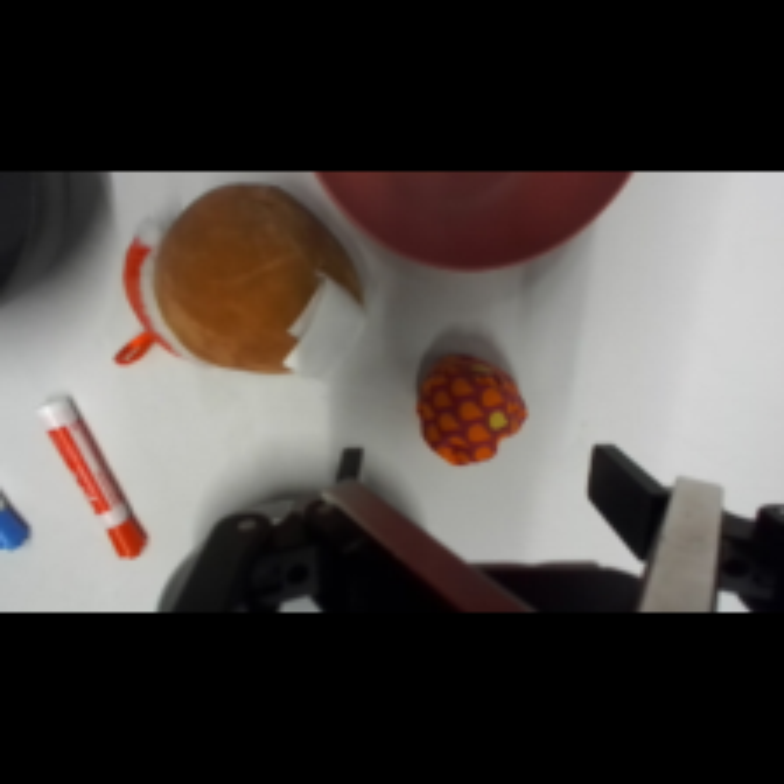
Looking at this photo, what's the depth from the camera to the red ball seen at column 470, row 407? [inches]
9.0 in

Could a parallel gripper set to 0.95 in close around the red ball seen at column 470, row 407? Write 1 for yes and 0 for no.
0

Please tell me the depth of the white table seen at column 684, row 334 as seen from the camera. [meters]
0.278 m

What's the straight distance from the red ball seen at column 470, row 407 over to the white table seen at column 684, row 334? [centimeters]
16.4 cm

